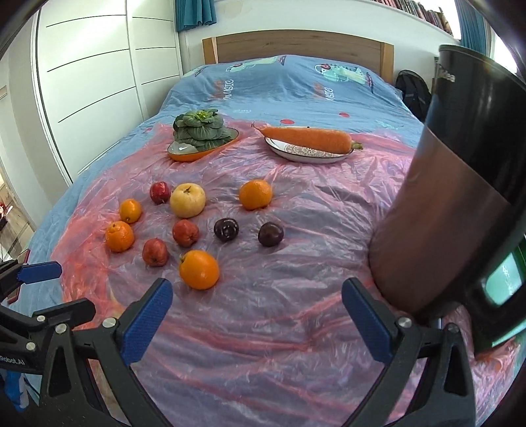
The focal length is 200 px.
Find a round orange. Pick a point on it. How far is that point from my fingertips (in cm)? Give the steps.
Where the fingertips would meet: at (258, 276), depth ≈ 12.9 cm
Round orange: at (199, 269), depth ≈ 18.4 cm
Ahead = object depth − fingertip depth = 18.4 − 12.9 = 5.5 cm
Right of the fingertips ≈ -5.7 cm
Down from the fingertips ≈ 1.1 cm
Straight-line distance = √(ahead² + right² + down²) = √(5.5² + (-5.7)² + 1.1²) = 8.0 cm
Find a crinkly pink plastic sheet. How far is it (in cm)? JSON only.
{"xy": [279, 328], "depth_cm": 15.9}
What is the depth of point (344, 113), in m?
0.629
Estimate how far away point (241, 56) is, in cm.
123.4
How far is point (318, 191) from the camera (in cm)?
26.9
